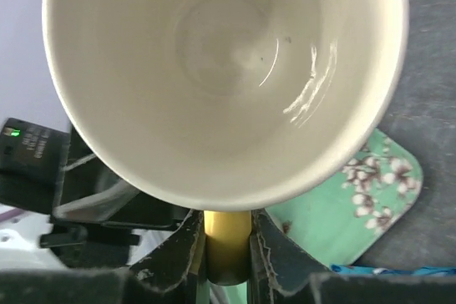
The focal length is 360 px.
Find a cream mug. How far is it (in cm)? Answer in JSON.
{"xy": [226, 63], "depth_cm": 11.8}
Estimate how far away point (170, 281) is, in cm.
6.9
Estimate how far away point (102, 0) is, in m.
0.091
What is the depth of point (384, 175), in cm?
42.1
